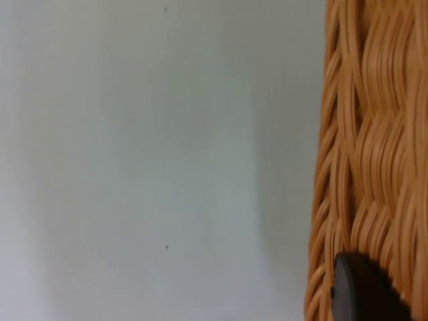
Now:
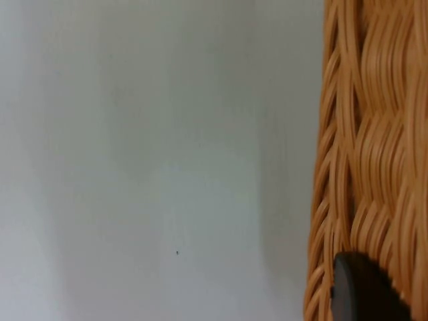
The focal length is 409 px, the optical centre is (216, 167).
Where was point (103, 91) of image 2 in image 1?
[94, 96]
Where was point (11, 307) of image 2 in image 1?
[11, 299]
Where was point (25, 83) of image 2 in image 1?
[20, 90]
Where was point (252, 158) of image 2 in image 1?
[237, 156]
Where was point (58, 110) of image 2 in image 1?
[52, 114]
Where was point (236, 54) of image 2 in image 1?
[220, 59]
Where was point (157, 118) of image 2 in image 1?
[146, 120]
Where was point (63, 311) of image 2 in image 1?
[59, 303]
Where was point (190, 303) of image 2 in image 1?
[181, 295]
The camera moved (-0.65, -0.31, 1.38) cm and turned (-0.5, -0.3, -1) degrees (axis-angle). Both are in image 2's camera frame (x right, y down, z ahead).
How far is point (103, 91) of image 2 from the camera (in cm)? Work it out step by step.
Match in image 1: (94, 96)
Lens distortion: small
Without the rotation = (94, 96) rotated by (0.5, 0.3, 1) degrees = (97, 90)
Disparity in x = 97 - 103 = -6 px, too small to triangulate
Depth by eye ≈ 20.1 cm
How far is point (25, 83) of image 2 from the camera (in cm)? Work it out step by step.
Match in image 1: (20, 90)
Lens distortion: small
Without the rotation = (20, 90) rotated by (0.5, 0.3, 1) degrees = (24, 83)
Disparity in x = 24 - 25 = -1 px, too small to triangulate
Depth by eye ≈ 18.6 cm
